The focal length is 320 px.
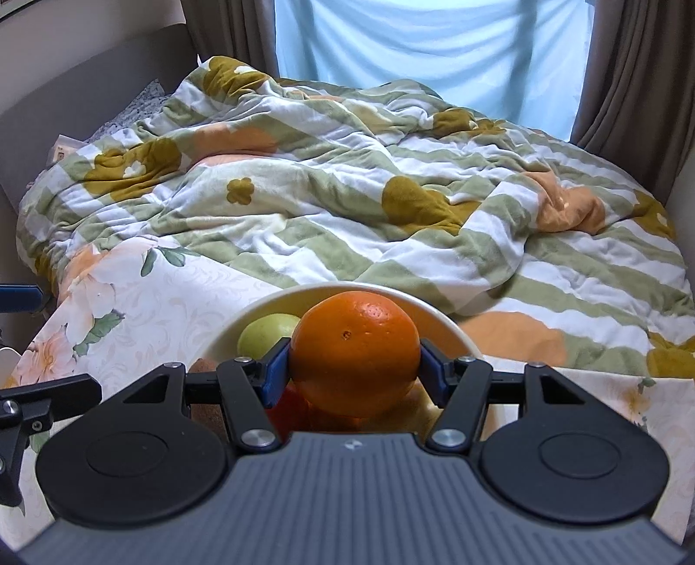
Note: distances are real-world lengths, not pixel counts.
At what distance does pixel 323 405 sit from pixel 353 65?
1.419 metres

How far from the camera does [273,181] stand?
24.83 inches

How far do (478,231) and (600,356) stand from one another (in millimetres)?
271

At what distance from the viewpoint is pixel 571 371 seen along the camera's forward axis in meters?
0.214

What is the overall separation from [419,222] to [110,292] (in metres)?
0.482

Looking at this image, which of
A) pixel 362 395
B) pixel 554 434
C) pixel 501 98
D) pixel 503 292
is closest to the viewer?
pixel 554 434

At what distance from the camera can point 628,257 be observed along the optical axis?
0.499 m

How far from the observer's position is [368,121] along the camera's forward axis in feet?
2.657

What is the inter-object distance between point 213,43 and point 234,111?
73.1 cm

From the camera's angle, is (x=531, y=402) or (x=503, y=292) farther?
(x=503, y=292)

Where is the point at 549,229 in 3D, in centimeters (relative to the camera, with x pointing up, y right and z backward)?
(7.6, 40.0, -56.6)

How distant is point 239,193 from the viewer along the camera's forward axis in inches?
24.71

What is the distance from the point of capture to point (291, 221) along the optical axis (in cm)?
60.8

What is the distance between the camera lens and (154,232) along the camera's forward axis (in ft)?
2.000

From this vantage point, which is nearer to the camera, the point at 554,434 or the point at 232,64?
the point at 554,434

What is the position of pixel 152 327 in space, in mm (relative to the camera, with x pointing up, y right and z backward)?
(-52, -175, -244)

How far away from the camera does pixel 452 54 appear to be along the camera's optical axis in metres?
1.015

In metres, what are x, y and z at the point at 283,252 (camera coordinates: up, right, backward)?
(0.025, -0.116, -0.547)

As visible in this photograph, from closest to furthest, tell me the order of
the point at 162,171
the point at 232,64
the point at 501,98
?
the point at 162,171 → the point at 232,64 → the point at 501,98

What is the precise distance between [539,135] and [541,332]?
0.768m

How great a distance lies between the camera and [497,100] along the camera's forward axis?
1.066 meters

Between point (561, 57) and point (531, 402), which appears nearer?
point (531, 402)

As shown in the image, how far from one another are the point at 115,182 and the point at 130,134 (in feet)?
0.664
